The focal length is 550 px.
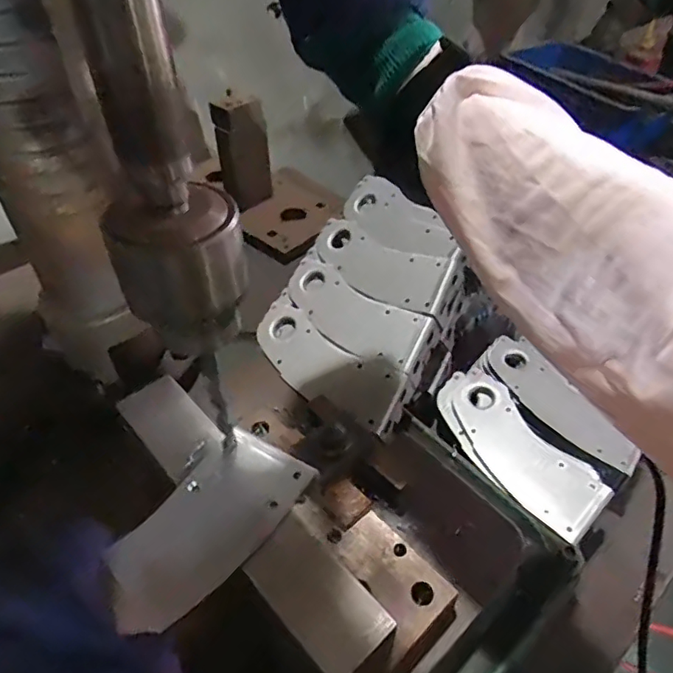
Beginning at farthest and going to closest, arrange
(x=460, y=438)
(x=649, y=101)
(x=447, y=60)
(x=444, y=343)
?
(x=649, y=101)
(x=444, y=343)
(x=460, y=438)
(x=447, y=60)

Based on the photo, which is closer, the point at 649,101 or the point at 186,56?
the point at 649,101

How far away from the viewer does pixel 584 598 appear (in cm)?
45.4

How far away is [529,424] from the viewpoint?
512 millimetres

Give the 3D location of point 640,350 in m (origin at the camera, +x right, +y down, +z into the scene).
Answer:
(0.128, 0.006, 0.223)

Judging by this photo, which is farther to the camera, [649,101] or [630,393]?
[649,101]

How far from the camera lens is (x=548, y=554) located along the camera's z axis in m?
0.425

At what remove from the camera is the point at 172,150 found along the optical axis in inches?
7.81

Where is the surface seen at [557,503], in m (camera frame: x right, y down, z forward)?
(0.188, 0.142, 0.460)

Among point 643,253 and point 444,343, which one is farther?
point 444,343

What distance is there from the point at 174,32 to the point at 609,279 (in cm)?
117.7

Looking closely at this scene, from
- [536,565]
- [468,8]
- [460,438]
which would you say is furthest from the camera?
[468,8]

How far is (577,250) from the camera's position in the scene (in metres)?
0.235

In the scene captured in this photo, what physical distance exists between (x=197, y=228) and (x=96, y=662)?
185mm

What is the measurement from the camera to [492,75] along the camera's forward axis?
0.269 metres

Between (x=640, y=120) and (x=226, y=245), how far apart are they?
0.935 m

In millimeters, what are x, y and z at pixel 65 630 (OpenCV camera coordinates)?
(-114, 124, 243)

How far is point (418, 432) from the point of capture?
50.9cm

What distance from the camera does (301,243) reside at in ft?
2.511

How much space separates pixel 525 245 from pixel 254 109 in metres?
0.615

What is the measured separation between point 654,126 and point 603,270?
0.898m

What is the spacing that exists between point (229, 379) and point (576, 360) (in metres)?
0.361

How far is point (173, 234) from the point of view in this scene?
216 mm
